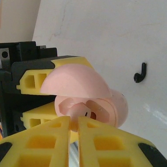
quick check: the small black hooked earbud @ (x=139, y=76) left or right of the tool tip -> My answer: right.
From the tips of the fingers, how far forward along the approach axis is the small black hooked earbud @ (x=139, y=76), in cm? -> That'd be 15.6cm.
